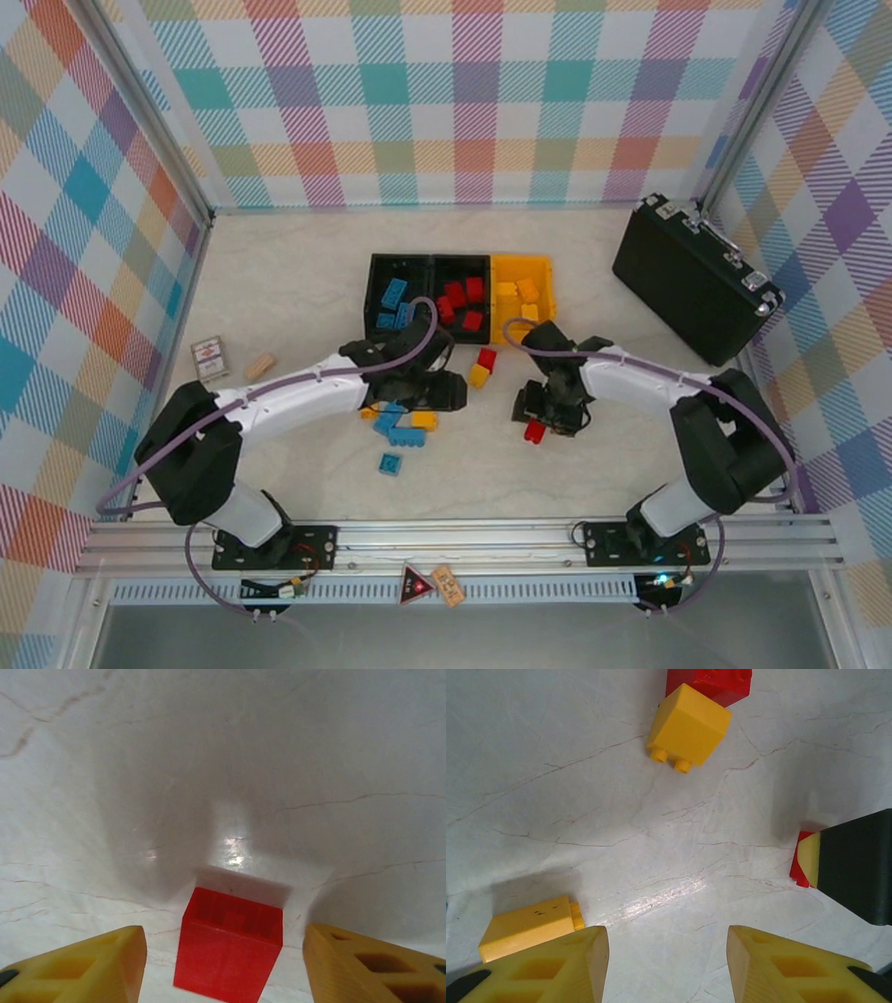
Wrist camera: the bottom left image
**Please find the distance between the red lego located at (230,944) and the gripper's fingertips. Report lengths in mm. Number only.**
7

